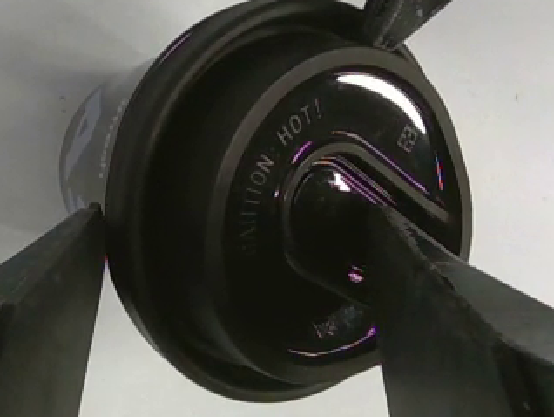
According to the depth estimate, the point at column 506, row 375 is 7.5 centimetres from the camera.
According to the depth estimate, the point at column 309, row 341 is 14.4 centimetres from the camera.
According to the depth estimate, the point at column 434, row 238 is 15.8 centimetres from the camera.
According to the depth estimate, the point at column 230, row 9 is 14.0 centimetres from the camera.
